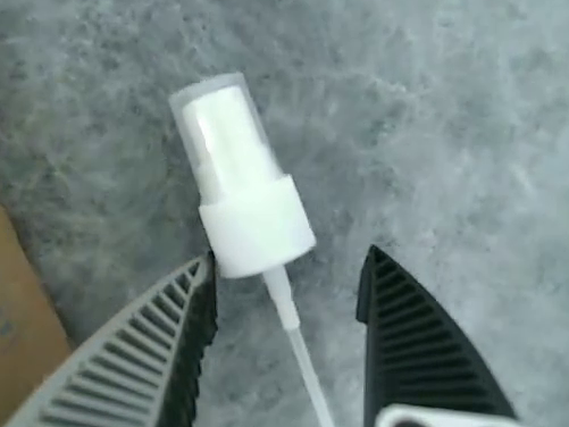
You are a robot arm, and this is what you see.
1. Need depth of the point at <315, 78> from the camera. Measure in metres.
0.147 metres.
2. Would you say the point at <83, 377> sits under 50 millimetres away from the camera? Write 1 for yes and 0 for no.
0
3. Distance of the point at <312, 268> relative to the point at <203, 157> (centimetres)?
4.9 centimetres.
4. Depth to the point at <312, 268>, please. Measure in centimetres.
15.1 centimetres.
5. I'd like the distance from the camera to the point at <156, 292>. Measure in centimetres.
11.3 centimetres.
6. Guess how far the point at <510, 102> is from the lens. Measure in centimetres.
15.6 centimetres.
